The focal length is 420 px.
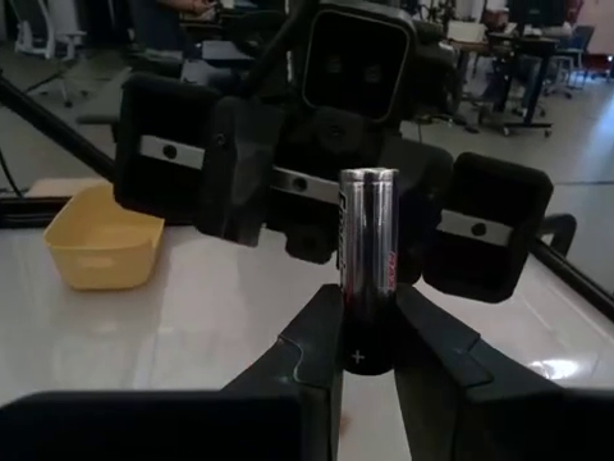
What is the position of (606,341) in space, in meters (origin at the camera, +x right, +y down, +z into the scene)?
(0.323, 0.119, 0.428)

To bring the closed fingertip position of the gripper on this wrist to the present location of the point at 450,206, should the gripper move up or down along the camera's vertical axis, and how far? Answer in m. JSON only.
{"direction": "up", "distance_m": 0.030}

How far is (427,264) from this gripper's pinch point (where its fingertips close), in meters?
0.09

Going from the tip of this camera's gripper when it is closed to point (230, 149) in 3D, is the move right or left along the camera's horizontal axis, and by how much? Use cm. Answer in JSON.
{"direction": "left", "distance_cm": 4.5}

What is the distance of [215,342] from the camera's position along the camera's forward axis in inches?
15.75

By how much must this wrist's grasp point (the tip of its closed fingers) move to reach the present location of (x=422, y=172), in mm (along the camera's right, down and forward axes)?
(31, -42, 53)

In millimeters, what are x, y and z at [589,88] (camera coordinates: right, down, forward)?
(3795, -1901, 5388)

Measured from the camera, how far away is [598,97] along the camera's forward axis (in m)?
5.37

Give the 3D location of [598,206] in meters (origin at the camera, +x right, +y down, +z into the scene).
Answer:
(2.150, -0.174, 2.953)

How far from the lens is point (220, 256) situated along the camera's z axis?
0.53 m

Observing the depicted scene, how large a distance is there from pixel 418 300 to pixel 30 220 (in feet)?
1.98

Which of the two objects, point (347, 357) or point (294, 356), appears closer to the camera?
point (294, 356)

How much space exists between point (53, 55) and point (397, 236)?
5.78 metres

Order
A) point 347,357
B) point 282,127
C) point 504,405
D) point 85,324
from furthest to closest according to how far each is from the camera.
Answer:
point 85,324
point 282,127
point 347,357
point 504,405

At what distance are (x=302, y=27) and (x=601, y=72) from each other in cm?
662.6

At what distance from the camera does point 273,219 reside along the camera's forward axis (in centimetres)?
19.6

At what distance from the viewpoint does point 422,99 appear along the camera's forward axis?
0.19 m

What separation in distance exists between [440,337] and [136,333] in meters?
0.39

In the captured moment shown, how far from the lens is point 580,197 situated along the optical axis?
3.08 m

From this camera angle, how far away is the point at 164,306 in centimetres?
44.1

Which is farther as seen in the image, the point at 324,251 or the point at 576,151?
the point at 576,151

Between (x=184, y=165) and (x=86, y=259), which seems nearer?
(x=184, y=165)

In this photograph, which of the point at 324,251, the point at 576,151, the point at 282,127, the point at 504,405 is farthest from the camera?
the point at 576,151

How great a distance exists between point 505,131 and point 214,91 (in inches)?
197.73

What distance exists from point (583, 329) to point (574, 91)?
20.892 feet

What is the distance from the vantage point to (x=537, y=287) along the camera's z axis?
0.51 metres

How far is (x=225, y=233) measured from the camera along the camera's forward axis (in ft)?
0.56
